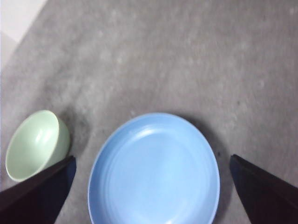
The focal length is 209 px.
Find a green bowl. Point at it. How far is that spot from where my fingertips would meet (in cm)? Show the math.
Where the fingertips would meet: pixel (154, 161), depth ≈ 12.3 cm
Green bowl: pixel (37, 145), depth ≈ 46.7 cm
Ahead = object depth - fingertip depth = 46.7 - 12.3 = 34.4 cm
Right of the fingertips ≈ -25.6 cm
Down from the fingertips ≈ 4.4 cm
Total distance = √(ahead² + right² + down²) = √(34.4² + (-25.6)² + 4.4²) = 43.1 cm
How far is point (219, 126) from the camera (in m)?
0.306
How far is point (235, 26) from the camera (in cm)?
36.8
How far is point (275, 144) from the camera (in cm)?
26.4
